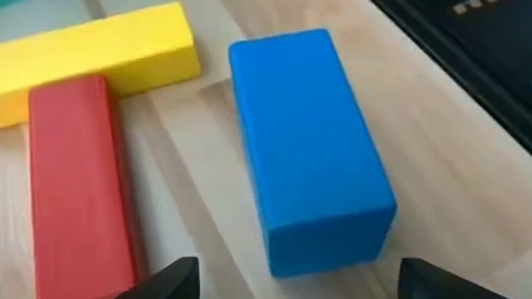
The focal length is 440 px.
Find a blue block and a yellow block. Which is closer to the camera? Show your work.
Blue block: pixel (306, 146), depth ≈ 10.2 cm
Yellow block: pixel (83, 60), depth ≈ 14.1 cm
Comparison: 10.2 < 14.1
Closer: blue block
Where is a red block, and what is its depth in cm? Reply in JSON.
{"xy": [79, 199], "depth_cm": 11.6}
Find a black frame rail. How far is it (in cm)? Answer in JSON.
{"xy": [531, 132], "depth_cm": 14.0}
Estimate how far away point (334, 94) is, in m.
0.110
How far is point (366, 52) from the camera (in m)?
0.161
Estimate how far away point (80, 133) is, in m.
0.128
